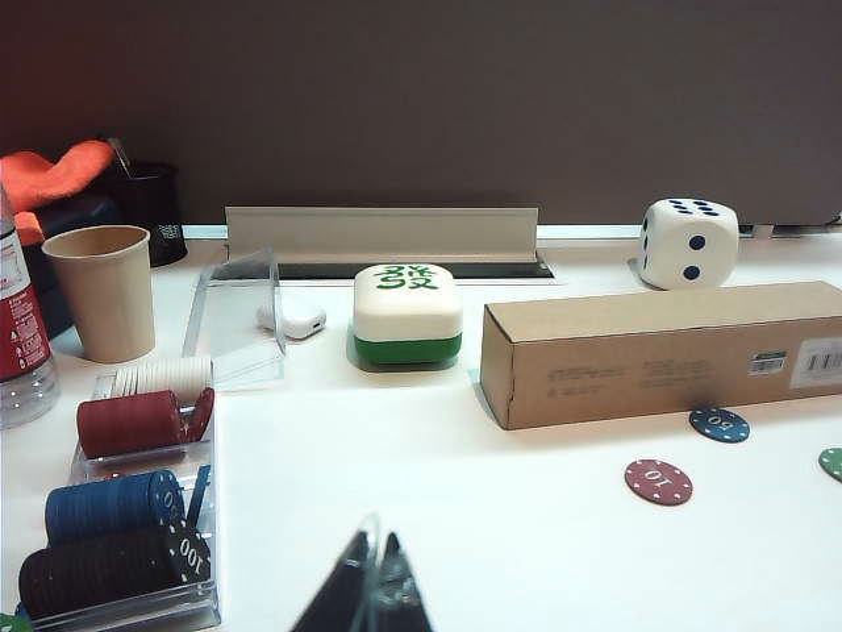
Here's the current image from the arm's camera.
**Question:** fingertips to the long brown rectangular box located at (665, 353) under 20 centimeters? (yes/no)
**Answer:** no

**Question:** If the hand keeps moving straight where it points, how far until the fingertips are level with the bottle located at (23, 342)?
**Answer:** 26.4 centimeters

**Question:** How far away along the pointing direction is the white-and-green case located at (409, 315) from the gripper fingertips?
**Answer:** 33.0 centimeters

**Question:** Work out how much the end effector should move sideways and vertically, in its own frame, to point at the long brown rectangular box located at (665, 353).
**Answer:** 16.4 centimeters to the right / 13.9 centimeters down

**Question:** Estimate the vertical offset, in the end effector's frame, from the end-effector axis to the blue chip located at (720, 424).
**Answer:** 18.5 centimeters down

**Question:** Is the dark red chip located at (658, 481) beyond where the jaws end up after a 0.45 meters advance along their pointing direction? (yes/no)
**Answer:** no

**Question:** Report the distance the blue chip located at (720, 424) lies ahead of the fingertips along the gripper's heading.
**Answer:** 26.3 centimeters

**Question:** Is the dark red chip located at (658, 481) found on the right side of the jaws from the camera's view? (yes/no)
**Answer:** yes

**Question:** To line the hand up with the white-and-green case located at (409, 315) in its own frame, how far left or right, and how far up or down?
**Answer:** 1.1 centimeters to the left / 13.7 centimeters down

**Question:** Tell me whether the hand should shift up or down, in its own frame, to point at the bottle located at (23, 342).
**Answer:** down

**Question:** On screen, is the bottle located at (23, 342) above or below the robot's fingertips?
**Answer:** above

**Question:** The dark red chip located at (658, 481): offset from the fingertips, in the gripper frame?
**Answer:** 14.3 centimeters to the right / 18.1 centimeters down / 20.4 centimeters forward

